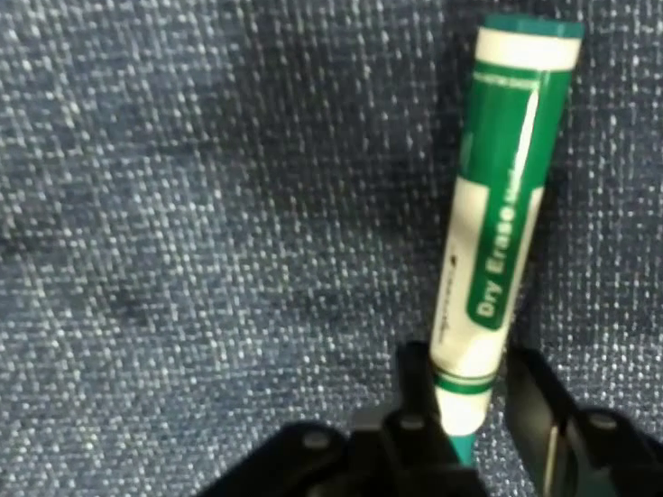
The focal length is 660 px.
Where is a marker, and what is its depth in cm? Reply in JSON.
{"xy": [527, 46], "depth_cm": 11.5}
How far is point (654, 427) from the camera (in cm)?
19.0
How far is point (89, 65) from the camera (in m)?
0.139
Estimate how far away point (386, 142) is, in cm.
14.8
